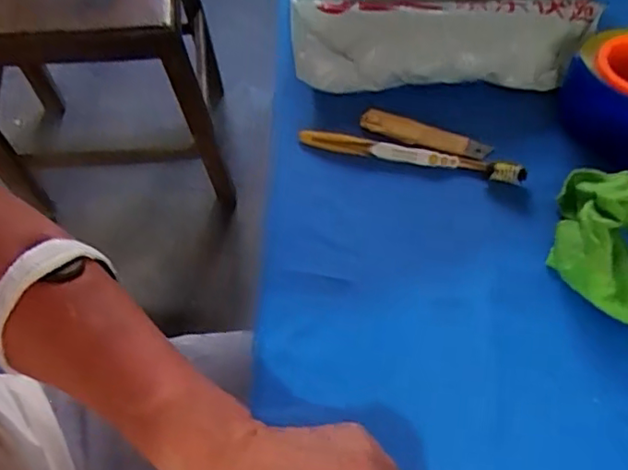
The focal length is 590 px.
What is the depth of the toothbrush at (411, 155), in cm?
47.2
